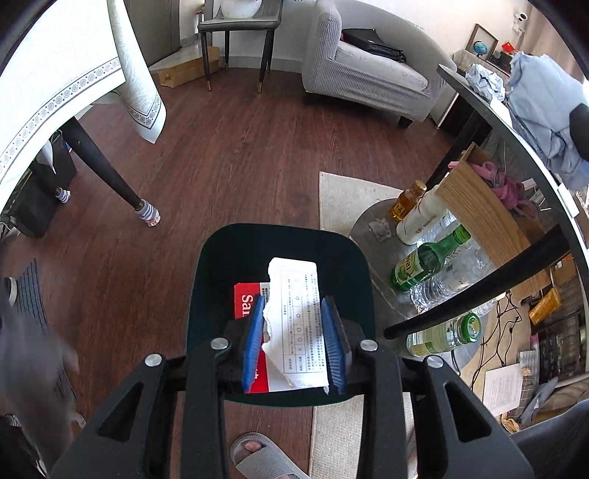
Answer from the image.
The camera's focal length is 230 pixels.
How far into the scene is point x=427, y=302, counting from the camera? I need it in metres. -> Around 0.406 m.
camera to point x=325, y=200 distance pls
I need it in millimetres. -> Around 704 mm.
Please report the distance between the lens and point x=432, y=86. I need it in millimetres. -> Around 742 mm.
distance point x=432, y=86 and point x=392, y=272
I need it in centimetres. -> Around 99.8 cm.
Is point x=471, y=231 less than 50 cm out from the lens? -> Yes.
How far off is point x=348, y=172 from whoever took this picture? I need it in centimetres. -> Around 79.2 cm.
